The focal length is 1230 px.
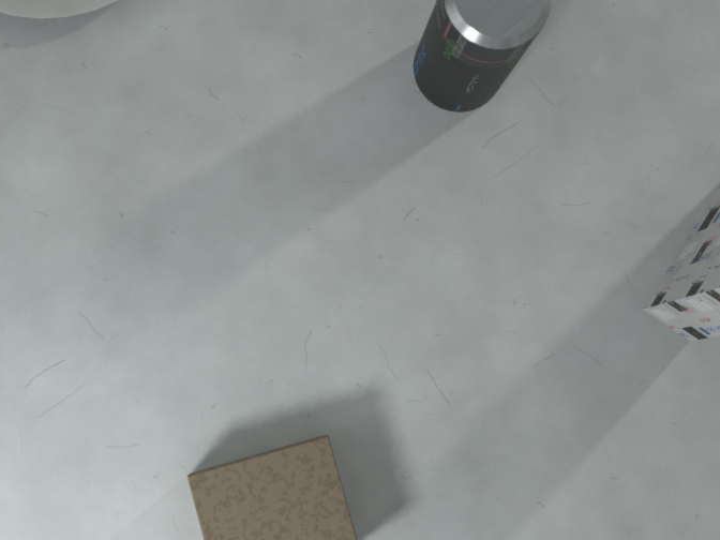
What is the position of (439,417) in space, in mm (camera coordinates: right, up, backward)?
(45, -84, -698)

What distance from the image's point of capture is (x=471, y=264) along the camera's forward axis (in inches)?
27.94

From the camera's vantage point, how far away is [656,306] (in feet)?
2.267

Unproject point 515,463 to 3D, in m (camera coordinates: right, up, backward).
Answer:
(0.089, -0.110, -0.698)

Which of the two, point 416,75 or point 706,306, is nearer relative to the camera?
point 706,306

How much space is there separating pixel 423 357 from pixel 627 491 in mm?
139

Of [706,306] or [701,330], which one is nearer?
[706,306]

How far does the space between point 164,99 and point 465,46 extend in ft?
0.645

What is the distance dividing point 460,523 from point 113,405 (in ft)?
0.676

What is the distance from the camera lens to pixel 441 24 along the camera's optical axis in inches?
23.95

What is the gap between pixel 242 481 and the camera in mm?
653

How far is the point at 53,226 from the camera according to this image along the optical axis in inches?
27.34

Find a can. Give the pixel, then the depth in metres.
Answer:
(474, 48), 0.598 metres

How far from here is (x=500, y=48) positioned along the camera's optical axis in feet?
1.939

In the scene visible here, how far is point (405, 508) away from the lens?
69.1 cm

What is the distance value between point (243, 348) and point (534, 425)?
0.563 feet

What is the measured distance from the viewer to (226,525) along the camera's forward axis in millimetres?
650
